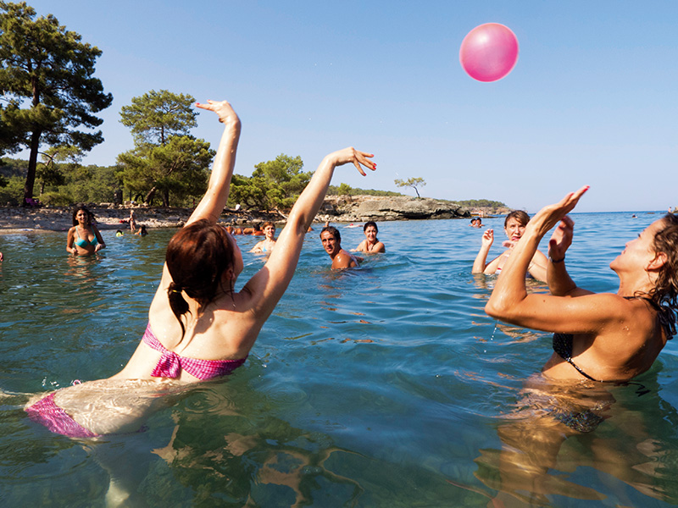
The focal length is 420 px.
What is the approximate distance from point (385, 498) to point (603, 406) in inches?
63.8

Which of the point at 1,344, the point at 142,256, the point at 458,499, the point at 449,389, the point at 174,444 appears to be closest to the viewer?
the point at 458,499

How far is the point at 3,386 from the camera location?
3.29m

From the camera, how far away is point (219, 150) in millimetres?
2893

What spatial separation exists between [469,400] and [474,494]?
3.42ft

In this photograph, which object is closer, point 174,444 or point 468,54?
point 174,444

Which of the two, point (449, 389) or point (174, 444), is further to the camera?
point (449, 389)

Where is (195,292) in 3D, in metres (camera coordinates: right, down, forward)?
(-0.81, 0.22, 2.35)

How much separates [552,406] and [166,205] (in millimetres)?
38305

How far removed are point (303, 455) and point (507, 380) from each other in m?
1.85

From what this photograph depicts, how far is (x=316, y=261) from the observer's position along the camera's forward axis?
1073 cm

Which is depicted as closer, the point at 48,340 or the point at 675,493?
the point at 675,493

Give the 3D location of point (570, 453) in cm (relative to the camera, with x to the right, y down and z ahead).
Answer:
(128, 110, 232)

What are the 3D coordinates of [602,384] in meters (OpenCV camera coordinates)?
(1.72, 0.85, 2.73)

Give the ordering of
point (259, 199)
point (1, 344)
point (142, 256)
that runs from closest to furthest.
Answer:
point (1, 344) < point (142, 256) < point (259, 199)

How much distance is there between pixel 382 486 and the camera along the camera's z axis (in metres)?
2.12

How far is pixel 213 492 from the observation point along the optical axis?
6.75 feet

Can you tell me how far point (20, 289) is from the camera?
22.6 feet

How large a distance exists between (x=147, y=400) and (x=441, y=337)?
9.80ft

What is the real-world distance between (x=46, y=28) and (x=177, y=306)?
110 ft

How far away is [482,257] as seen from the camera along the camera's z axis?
772cm

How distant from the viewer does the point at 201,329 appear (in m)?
2.57

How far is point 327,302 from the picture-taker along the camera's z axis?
6164 millimetres
